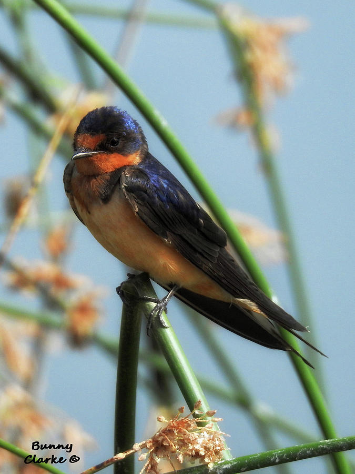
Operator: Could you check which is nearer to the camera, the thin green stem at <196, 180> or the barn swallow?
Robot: thin green stem
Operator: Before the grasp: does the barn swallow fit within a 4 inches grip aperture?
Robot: yes
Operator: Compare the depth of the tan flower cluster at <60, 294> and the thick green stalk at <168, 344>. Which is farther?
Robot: tan flower cluster
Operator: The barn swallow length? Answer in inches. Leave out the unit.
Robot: 6.5
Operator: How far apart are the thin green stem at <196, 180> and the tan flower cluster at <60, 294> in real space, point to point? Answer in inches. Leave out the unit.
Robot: 7.7
